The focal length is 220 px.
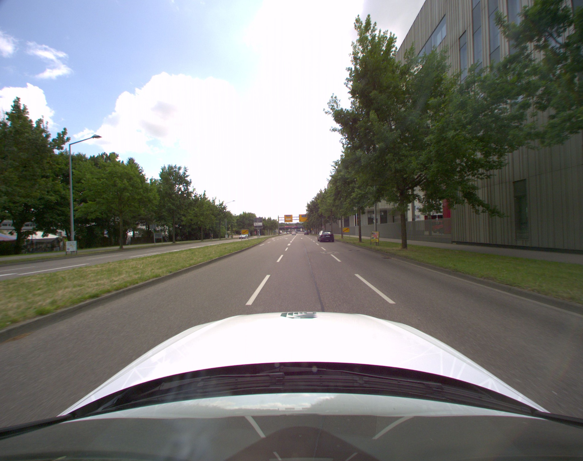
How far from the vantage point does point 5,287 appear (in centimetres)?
569

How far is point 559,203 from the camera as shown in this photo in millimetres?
10950

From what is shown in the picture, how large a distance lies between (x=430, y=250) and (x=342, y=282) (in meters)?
9.96

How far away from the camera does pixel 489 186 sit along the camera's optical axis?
15.0 metres

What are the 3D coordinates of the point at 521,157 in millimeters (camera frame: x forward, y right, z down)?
(12756, 13213, -4118)

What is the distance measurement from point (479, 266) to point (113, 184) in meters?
28.9

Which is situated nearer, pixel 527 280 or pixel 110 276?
pixel 527 280

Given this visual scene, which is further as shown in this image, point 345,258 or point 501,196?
point 501,196

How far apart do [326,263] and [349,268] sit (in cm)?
133

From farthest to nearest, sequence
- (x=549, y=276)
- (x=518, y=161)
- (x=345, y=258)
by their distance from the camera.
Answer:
(x=518, y=161), (x=345, y=258), (x=549, y=276)

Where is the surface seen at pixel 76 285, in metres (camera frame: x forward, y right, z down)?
(5.34, -5.36, 1.37)

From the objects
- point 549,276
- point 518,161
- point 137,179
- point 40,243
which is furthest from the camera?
point 40,243

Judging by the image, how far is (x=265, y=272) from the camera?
25.8 feet

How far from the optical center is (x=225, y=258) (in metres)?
11.7

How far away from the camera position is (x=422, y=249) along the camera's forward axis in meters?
14.0

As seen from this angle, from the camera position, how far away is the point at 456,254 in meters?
11.4

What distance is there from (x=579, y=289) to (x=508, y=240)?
38.8 ft

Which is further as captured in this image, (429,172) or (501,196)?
(501,196)

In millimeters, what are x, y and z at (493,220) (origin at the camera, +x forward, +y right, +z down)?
(14759, 13409, -548)

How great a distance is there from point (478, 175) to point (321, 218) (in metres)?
48.5

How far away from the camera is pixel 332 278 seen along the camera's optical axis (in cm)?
664

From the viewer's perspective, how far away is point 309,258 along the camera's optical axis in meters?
11.5

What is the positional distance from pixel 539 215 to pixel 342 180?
46.7 feet
